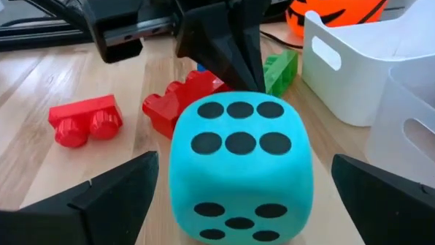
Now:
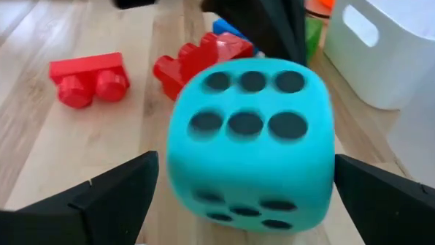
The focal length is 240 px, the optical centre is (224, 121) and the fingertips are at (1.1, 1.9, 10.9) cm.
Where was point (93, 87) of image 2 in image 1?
[87, 127]
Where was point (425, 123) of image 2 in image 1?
[390, 135]
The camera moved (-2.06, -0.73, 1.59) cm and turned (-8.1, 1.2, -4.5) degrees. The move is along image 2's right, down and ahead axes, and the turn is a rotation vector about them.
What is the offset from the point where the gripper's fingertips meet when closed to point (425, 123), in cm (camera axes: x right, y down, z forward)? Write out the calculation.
Match in image 1: (390, 135)
Lens distortion: small
With the camera's turn undone = (390, 135) rotated by (8.1, -1.2, 4.5) degrees = (382, 114)
Shift in x = 382 − 425 = -43 px
Pixels from centre = 382 − 224 = 158 px
Depth = (focal length × move right − pixels from centre × move ahead) / shift = (240 × (-2.06) − 158 × 1.59) / (-43) = (-494.4 − 251.22) / (-43) = -745.62 / (-43) = 17.3 cm
Right of the camera ≈ 14.7 cm
Down from the camera ≈ 0.2 cm
From the fingertips = (right, down, depth) − fingertips = (14.7, 0.2, 17.3) − (1.1, 1.9, 10.9) = (13.6, -1.7, 6.4) cm
Between the fingers? no
